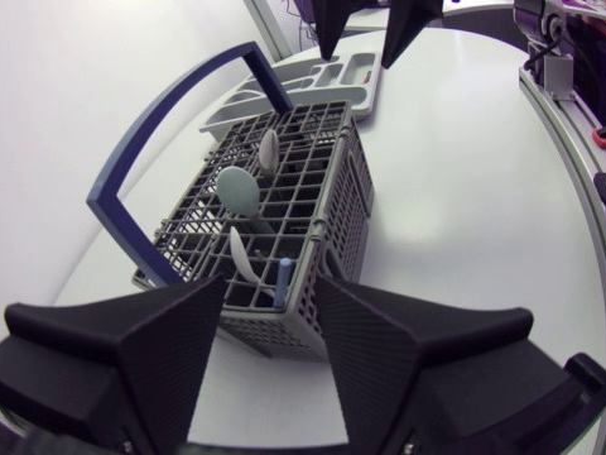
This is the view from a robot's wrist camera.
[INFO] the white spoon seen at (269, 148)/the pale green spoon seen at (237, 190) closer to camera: the pale green spoon
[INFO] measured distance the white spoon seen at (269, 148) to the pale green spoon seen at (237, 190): 1.9 inches
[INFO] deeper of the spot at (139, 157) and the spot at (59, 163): the spot at (139, 157)
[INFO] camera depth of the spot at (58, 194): 18.7 inches
